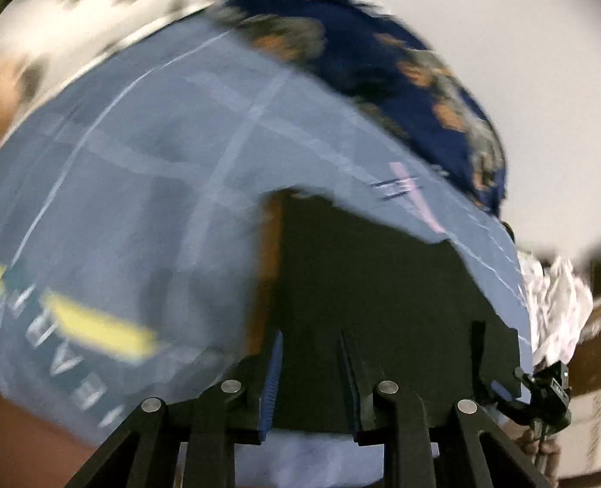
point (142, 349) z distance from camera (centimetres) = 12.8
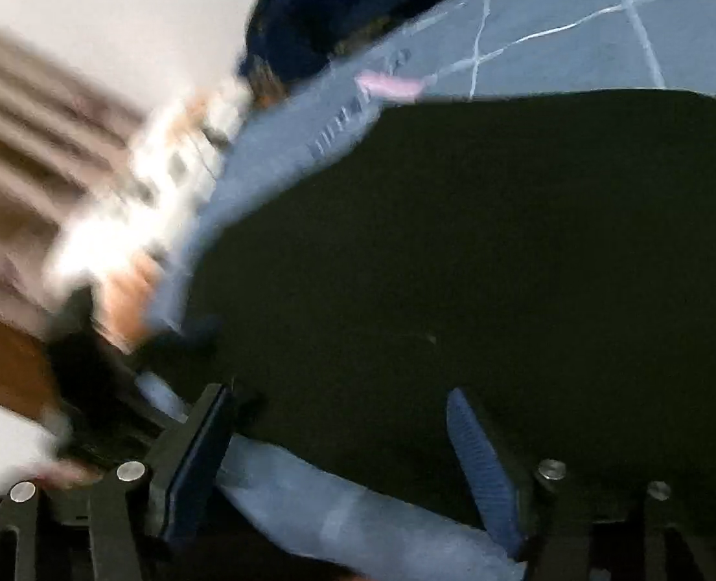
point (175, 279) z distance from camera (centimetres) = 56.2
